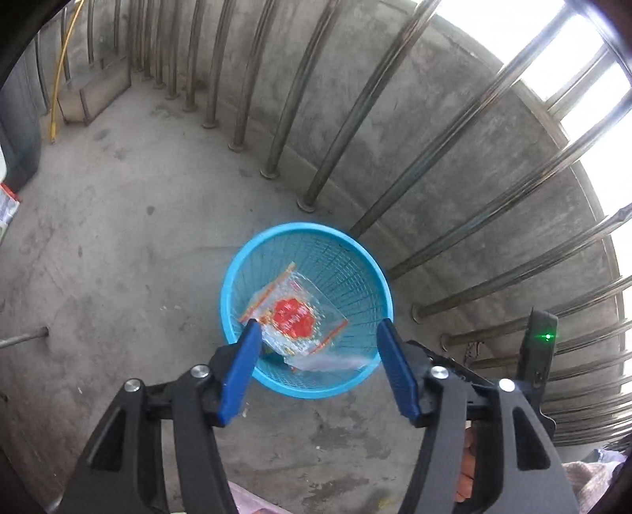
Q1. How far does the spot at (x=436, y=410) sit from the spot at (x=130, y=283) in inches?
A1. 22.4 inches.

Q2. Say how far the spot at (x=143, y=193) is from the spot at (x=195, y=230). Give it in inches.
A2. 7.8 inches.

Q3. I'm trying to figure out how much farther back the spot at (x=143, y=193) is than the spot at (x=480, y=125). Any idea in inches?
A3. 6.2 inches.

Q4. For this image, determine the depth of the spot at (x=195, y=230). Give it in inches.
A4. 20.2 inches.

